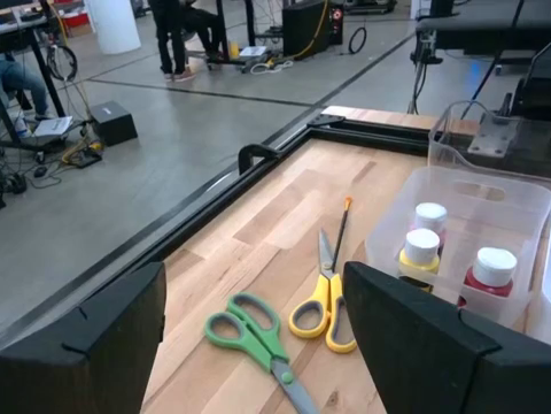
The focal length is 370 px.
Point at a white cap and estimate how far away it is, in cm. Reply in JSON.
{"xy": [496, 262], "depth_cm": 29.8}
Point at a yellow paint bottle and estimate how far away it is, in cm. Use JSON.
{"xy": [419, 260], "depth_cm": 33.7}
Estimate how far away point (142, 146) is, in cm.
323.0
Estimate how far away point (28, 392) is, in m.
0.043
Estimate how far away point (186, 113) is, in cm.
377.5
